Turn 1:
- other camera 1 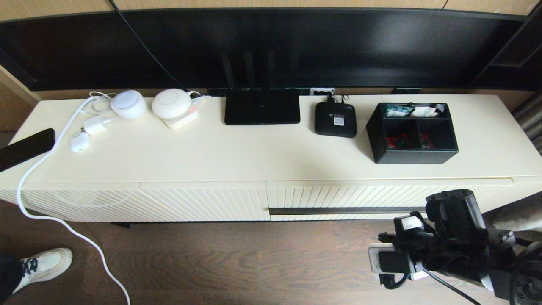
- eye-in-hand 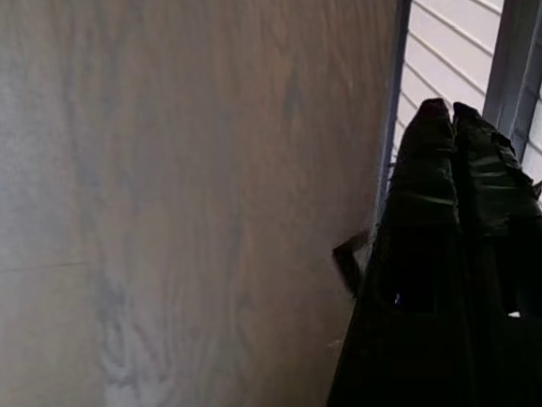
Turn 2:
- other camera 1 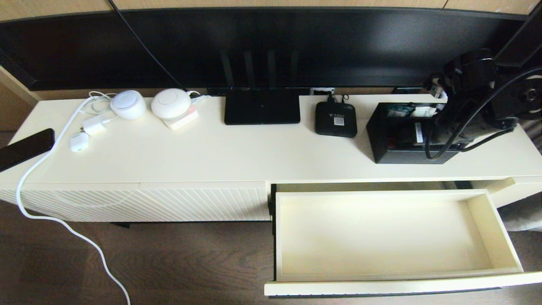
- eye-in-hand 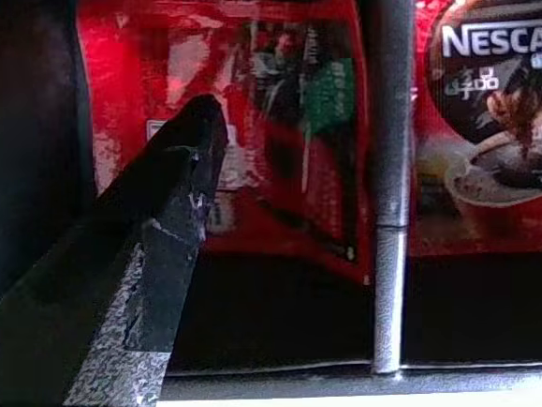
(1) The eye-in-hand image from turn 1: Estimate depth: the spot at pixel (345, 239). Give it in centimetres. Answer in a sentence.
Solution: That's 62.2 cm.
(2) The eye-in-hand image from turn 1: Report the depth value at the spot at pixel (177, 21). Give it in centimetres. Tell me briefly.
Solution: Somewhere near 47.6 cm.
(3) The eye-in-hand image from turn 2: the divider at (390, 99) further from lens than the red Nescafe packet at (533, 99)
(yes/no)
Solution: no
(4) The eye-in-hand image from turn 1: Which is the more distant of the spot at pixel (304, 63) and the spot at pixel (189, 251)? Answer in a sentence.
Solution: It's the spot at pixel (189, 251).
